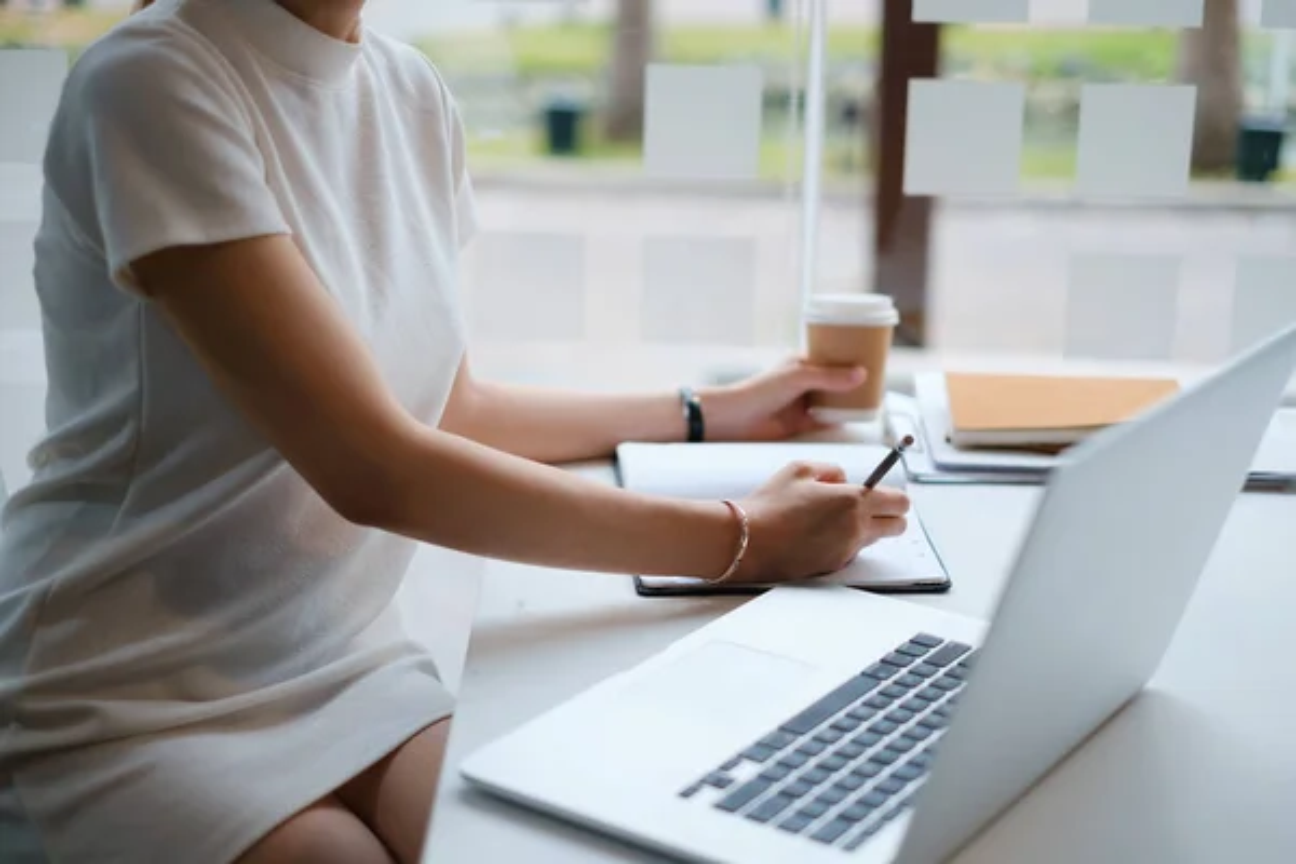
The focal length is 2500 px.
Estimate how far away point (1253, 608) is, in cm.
173.0
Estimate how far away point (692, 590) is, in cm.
174.4
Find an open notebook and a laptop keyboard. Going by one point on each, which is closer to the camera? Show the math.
Open notebook: at (748, 478), depth ≈ 194.8 cm
Laptop keyboard: at (847, 750), depth ≈ 145.6 cm
Depths: 145.6 < 194.8
Answer: laptop keyboard
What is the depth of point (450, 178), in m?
1.999
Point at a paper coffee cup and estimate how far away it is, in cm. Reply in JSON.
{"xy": [849, 346], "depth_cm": 215.9}
